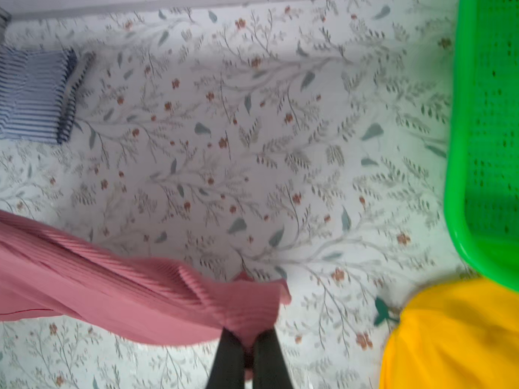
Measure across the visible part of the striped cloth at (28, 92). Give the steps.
True span ≈ 17.8 cm
Opposite edges: (15, 139), (40, 50)
Apparent span = √((40 - 15)² + (139 - 50)²) = 92 px
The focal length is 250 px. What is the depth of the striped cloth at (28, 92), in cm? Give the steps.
Depth = focal length · true span / apparent span = 250 · 17.8 / 92 = 48.4 cm
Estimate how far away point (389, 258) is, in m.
0.32
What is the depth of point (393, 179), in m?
0.33
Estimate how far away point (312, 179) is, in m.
0.36
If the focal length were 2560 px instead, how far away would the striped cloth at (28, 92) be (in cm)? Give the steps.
Depth = focal length · true span / apparent span = 2560 · 17.8 / 92 = 495.3 cm
